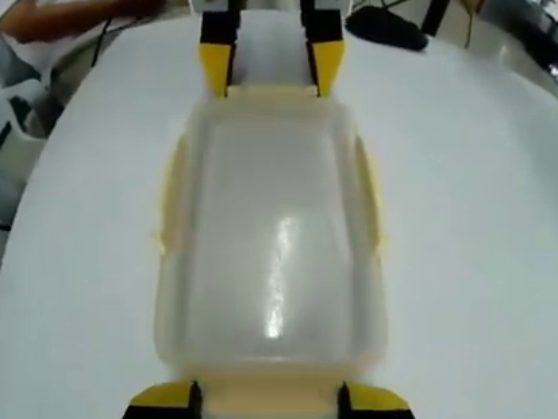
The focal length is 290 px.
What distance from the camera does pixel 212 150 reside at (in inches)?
7.20

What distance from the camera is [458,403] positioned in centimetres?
11.4

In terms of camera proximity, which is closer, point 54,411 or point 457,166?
point 54,411

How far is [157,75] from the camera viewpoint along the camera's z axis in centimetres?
24.0

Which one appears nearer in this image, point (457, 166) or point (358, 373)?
point (358, 373)

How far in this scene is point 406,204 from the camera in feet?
0.570

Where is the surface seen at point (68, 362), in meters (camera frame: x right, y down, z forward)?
(-0.128, 0.087, 0.119)

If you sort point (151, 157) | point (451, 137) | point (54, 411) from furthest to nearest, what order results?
point (451, 137) → point (151, 157) → point (54, 411)

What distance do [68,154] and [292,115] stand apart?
0.188 m

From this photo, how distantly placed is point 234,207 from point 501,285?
0.187 metres

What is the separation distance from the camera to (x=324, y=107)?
0.203 m

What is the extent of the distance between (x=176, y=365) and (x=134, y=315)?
1.55 inches

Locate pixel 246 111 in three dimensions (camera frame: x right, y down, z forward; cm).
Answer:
(-2.2, -7.1, 19.6)

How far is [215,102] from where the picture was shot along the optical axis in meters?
0.198

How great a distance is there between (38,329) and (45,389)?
1.63 inches

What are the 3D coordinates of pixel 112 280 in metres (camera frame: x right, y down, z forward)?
(-0.099, 0.039, 0.145)

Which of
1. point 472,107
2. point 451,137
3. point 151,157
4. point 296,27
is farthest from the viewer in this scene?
point 296,27

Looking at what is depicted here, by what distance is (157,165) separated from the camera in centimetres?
18.4

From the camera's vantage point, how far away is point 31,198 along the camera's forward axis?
17.5 cm

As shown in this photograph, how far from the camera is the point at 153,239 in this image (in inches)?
6.22

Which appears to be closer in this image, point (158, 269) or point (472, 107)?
point (158, 269)

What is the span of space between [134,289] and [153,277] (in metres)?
0.014

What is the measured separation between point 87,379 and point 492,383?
0.824 ft
